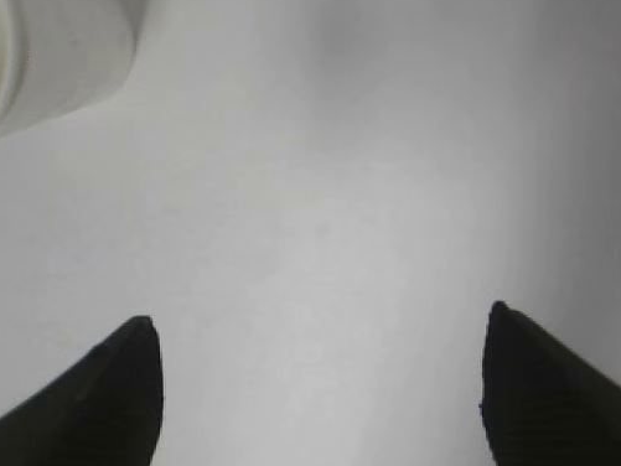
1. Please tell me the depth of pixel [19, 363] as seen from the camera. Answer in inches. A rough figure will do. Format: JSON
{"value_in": 11}
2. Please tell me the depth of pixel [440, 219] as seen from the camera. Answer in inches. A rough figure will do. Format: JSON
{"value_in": 9}
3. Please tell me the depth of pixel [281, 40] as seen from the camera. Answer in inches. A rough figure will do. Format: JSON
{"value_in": 9}
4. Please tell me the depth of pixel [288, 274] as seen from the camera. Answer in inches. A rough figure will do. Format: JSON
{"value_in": 10}
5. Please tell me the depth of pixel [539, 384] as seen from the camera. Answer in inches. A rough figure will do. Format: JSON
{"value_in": 4}
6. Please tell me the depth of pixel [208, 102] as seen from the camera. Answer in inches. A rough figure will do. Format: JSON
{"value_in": 9}
